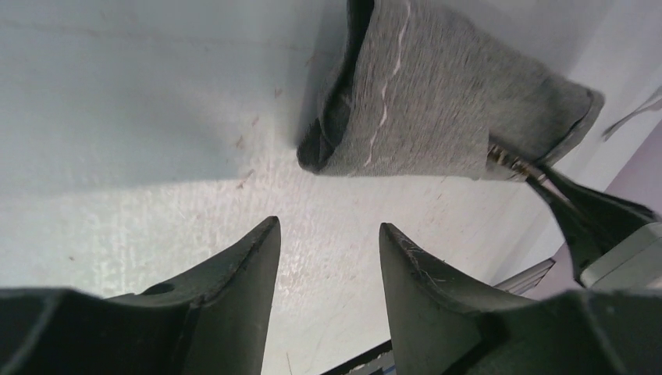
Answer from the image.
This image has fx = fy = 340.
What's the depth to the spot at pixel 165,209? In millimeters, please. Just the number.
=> 142
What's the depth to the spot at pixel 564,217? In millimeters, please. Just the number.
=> 239
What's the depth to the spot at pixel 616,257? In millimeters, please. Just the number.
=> 194
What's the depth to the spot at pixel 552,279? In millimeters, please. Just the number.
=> 784
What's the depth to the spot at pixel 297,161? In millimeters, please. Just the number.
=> 168
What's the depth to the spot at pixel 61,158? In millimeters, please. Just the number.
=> 110
